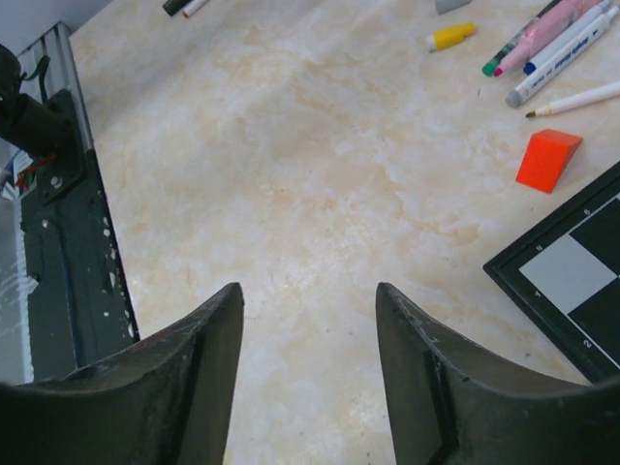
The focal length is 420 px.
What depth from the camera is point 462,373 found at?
0.071 metres

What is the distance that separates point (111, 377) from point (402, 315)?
2.72 inches

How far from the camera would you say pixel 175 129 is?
0.480 meters

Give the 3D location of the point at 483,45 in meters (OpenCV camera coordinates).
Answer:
(0.149, -0.160, 0.353)

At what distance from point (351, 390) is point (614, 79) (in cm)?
29.1

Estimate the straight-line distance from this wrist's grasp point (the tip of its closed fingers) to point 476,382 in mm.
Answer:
88

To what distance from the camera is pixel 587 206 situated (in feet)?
0.816

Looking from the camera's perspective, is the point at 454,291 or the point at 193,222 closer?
the point at 454,291

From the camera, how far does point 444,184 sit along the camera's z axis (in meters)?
0.316

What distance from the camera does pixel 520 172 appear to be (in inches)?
11.41

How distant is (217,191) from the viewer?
0.413 metres

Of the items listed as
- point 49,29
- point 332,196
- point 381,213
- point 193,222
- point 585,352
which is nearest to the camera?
point 585,352

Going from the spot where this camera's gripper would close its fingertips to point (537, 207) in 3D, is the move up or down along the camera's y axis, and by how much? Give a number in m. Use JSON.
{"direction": "up", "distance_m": 0.038}

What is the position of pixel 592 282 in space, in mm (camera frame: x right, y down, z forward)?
(161, 28, 232)

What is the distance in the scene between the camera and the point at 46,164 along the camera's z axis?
21.32 inches

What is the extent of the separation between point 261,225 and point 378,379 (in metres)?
0.167

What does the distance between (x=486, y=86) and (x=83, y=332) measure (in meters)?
0.426

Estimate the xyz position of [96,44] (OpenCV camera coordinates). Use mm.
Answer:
(-328, -290, 649)

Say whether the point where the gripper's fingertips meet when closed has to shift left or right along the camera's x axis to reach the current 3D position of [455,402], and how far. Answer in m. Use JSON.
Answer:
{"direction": "right", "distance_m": 0.022}

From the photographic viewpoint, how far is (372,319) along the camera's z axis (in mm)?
298

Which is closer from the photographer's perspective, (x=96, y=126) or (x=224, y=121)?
(x=224, y=121)

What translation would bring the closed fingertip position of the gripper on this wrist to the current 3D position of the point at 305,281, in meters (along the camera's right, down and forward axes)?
(-0.003, 0.017, 0.184)

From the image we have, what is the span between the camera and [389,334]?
11.5cm

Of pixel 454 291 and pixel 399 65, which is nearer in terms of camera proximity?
pixel 454 291

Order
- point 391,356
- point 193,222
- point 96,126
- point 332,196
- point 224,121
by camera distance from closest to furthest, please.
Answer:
1. point 391,356
2. point 332,196
3. point 193,222
4. point 224,121
5. point 96,126

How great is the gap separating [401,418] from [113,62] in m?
0.652

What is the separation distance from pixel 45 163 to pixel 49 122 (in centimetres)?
5.2
